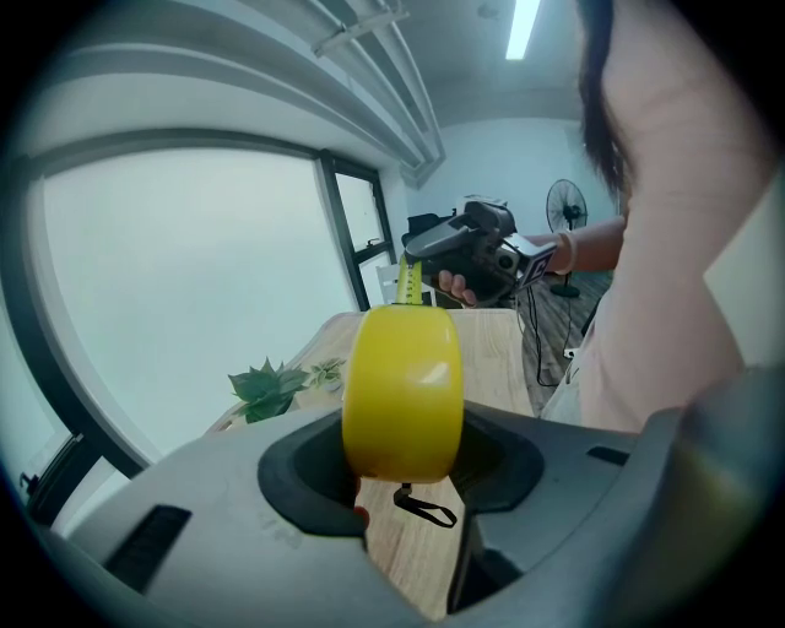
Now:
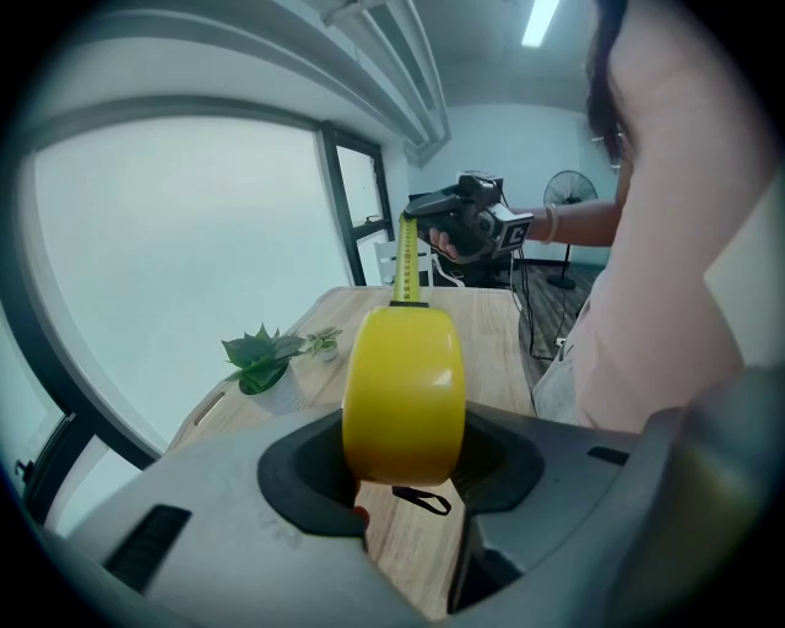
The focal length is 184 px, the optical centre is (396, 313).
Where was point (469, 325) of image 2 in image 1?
[471, 349]
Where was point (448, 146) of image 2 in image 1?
[443, 166]
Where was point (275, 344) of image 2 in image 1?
[280, 377]
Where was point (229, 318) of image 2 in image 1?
[236, 345]
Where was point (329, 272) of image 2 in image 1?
[331, 298]
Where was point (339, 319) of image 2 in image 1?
[342, 348]
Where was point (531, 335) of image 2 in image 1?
[539, 348]
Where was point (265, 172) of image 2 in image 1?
[267, 202]
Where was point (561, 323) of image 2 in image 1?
[567, 333]
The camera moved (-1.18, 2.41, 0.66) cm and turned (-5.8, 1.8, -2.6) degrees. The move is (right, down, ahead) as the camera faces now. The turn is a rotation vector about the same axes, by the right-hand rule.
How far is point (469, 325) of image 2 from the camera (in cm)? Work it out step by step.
In image 1: (471, 349)
Lens distortion: small
With the camera's turn undone = (471, 349) rotated by (5.8, -1.8, 2.6) degrees = (462, 333)
Parallax in y = 333 − 325 = 8 px, too small to triangulate
Depth by eye ≈ 47.9 cm
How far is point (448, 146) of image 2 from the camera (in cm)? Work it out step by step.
In image 1: (443, 166)
Lens distortion: too large to triangulate
Depth by eye ≈ 202.1 cm
